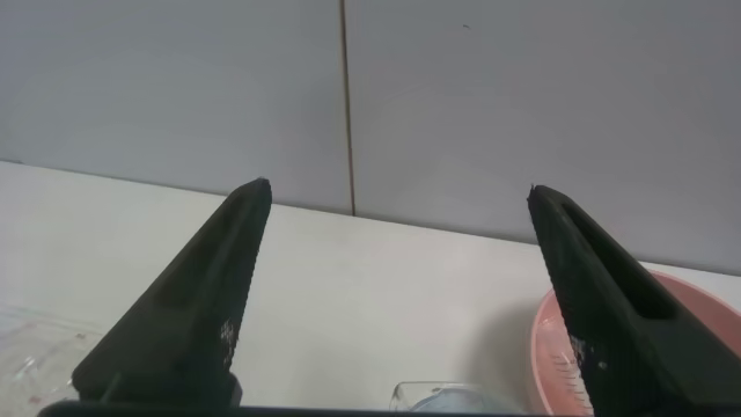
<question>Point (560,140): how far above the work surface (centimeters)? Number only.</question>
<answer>11.9</answer>
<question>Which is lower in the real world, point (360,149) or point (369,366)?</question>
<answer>point (369,366)</answer>
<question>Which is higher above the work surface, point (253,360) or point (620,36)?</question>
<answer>point (620,36)</answer>
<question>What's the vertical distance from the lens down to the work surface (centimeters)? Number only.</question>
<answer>29.8</answer>
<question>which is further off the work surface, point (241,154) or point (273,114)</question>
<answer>point (273,114)</answer>
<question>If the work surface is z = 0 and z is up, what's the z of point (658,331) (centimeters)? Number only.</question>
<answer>22.6</answer>
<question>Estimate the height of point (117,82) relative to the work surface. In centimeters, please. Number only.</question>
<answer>12.9</answer>
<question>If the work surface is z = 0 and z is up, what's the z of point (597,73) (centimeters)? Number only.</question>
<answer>17.3</answer>
